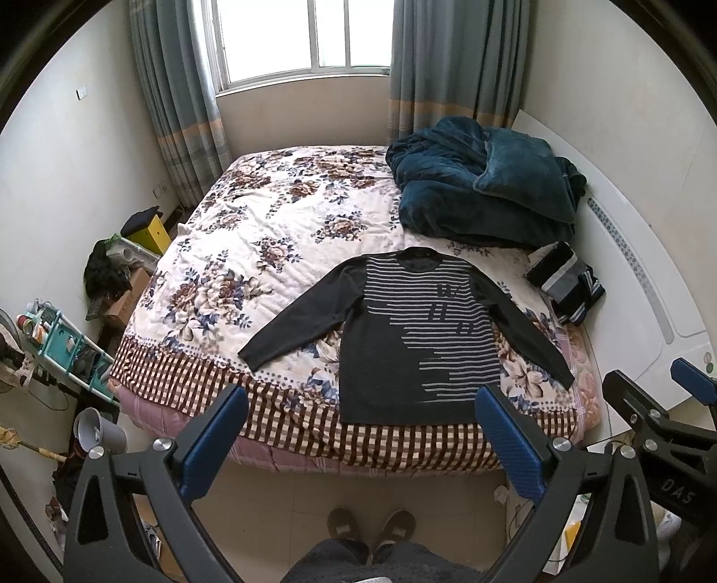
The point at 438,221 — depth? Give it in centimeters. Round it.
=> From the viewpoint of this photo, the point at 438,221 is 100 cm away.
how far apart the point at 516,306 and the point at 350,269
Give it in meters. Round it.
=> Taking depth into account, the point at 516,306 and the point at 350,269 are 0.61 m apart.
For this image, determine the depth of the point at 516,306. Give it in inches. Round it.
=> Measured from the camera, the point at 516,306 is 34 in away.
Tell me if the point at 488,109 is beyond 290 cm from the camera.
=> no
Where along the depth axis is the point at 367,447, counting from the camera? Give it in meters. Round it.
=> Relative to the camera, the point at 367,447 sits at a depth of 0.60 m.
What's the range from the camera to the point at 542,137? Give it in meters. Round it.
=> The distance from the camera to the point at 542,137 is 1.07 m.
